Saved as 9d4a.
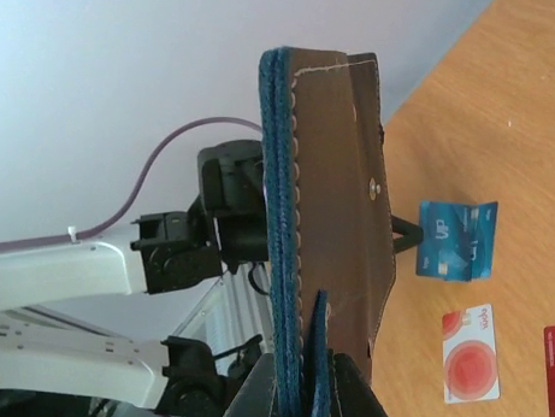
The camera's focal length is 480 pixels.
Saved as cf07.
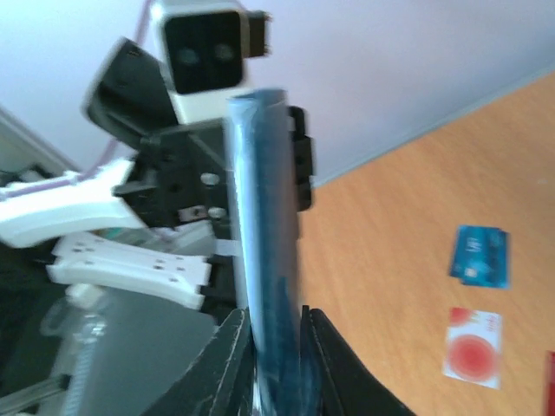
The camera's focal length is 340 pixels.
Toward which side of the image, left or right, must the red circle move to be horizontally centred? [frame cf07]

left

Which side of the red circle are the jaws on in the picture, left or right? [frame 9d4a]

left

